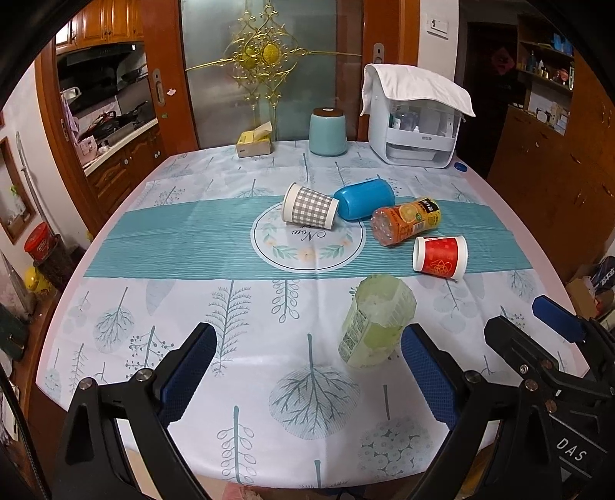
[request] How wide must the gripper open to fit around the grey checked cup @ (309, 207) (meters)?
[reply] My estimate is 0.062 m.
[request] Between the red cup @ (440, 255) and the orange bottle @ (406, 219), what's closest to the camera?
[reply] It's the red cup.
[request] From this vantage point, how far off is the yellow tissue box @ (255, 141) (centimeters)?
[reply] The camera is 62.7 cm from the yellow tissue box @ (255, 141).
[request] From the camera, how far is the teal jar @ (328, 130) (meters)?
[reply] That's 0.582 m.
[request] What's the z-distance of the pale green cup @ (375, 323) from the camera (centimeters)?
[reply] Its depth is about 18.0 cm.
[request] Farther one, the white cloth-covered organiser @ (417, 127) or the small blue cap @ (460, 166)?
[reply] I think the small blue cap.
